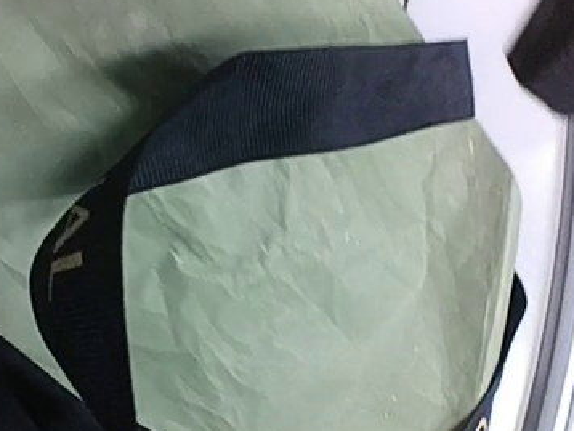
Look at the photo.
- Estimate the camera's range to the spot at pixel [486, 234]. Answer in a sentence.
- In this image, the depth of the spot at pixel [486, 234] is roughly 16.6 centimetres.
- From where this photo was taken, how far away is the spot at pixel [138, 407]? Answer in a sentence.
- The distance between the lens and the spot at pixel [138, 407] is 11.2 centimetres.
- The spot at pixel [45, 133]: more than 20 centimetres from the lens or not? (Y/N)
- N
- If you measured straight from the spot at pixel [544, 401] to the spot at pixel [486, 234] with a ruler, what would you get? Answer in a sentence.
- The 3D distance between the spot at pixel [544, 401] and the spot at pixel [486, 234] comes to 12.9 centimetres.
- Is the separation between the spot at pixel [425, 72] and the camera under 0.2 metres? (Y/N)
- Y
